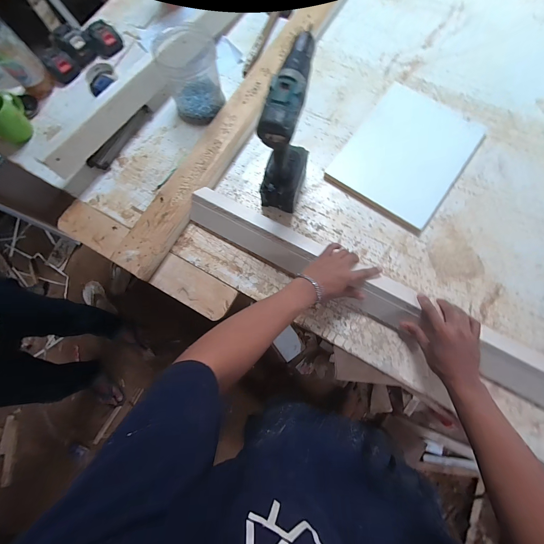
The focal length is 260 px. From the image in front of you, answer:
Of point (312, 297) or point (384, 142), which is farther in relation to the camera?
point (384, 142)

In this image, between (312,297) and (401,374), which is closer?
(312,297)

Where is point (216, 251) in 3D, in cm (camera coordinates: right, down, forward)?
(-13.2, -4.8, 63.1)

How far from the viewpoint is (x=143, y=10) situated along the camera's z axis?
2.890ft

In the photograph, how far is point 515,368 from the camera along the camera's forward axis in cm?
50.2

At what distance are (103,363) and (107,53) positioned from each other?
1.240 meters

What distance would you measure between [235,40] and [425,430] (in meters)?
1.704

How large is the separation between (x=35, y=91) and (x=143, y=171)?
17.76 inches

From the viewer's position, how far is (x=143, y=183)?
27.11 inches

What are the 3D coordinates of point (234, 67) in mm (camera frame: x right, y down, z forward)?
(-111, -599, 773)

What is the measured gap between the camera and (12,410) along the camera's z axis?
1.416 metres

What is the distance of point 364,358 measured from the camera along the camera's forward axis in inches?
21.87

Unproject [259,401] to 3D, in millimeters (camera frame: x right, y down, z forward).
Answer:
(-60, 641, 1308)

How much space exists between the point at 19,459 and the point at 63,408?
271 mm

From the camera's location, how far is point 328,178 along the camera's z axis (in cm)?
67.4

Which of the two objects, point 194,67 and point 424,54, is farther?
point 424,54

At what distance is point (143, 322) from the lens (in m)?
1.518

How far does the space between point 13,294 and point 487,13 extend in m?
1.728

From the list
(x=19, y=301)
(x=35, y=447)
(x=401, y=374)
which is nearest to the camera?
(x=401, y=374)

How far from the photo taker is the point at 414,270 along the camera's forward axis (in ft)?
1.969

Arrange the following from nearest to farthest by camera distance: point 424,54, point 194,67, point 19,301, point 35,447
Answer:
point 194,67 → point 424,54 → point 19,301 → point 35,447

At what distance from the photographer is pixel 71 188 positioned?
2.198 feet

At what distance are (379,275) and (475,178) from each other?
384mm
